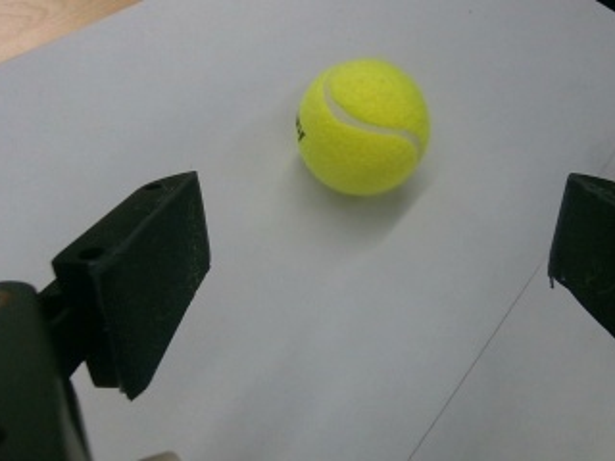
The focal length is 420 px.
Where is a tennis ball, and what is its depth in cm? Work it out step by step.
Position in the image: (364, 121)
Edges: (362, 60), (362, 194)
Apparent size = 194 - 60 = 134 px
Actual size ≈ 6.2 cm
Distance = focal length * actual size / apparent size = 420 * 6.2 / 134 = 19.4 cm
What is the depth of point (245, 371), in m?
0.180
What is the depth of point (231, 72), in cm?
25.9
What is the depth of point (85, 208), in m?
0.203
